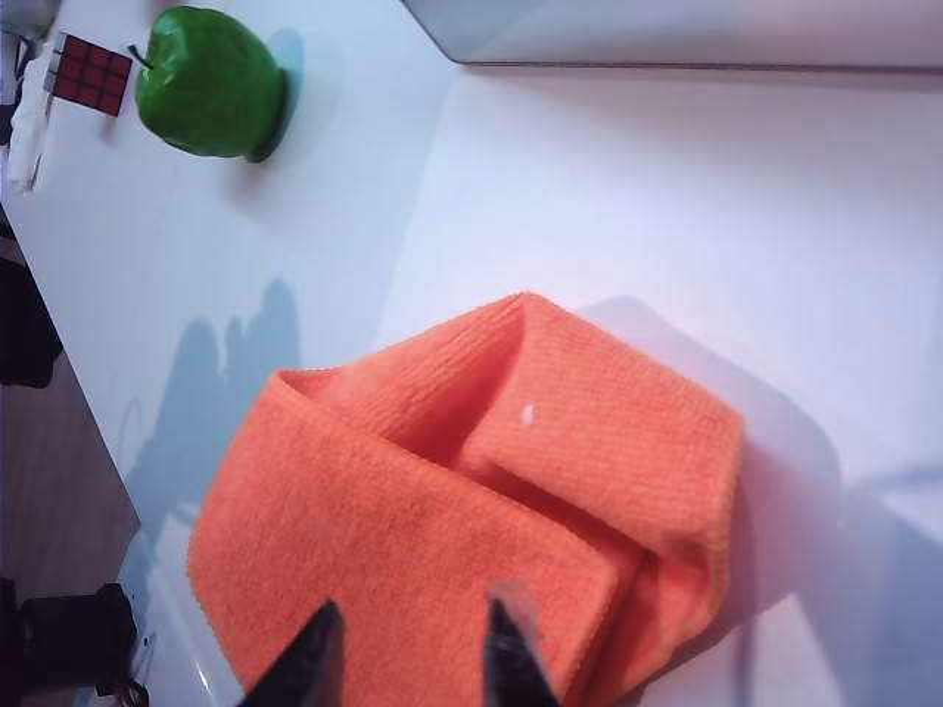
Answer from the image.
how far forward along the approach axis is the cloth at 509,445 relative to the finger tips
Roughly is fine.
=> Approx. 7cm.
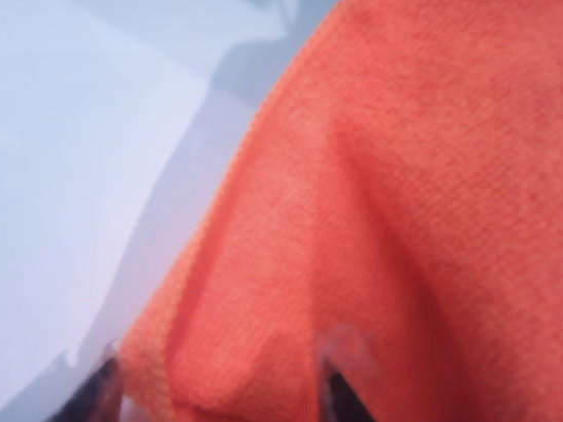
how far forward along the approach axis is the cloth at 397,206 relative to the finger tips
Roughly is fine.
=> Approx. 4cm.
